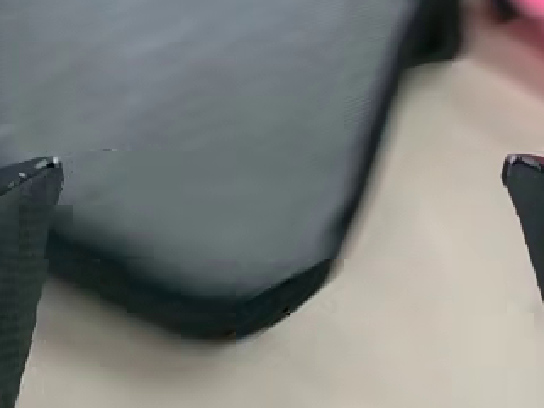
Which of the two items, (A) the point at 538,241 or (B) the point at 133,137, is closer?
(A) the point at 538,241

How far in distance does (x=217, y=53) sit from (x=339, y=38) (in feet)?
0.13

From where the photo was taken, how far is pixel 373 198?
0.567 ft

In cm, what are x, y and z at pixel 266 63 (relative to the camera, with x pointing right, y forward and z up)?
(-0.1, 17.7, 3.8)

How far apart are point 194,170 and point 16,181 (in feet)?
0.25

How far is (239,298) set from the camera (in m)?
0.15

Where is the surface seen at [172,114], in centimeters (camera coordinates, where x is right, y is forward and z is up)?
(-2.4, 16.0, 2.2)

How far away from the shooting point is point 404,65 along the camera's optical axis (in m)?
0.20

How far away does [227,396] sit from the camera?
14.0 cm

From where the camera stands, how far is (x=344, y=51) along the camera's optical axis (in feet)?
0.62

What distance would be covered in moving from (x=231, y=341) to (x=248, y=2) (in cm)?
9.2

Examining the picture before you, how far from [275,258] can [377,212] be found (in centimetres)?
3.1

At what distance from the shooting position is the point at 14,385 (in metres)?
0.09

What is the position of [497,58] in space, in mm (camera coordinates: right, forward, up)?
(73, 215, 47)

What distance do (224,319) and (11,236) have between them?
2.84 inches

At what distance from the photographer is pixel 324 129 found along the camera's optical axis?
0.578 ft

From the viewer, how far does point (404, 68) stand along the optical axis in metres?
0.20

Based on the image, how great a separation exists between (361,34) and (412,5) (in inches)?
1.01

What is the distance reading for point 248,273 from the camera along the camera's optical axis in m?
0.15
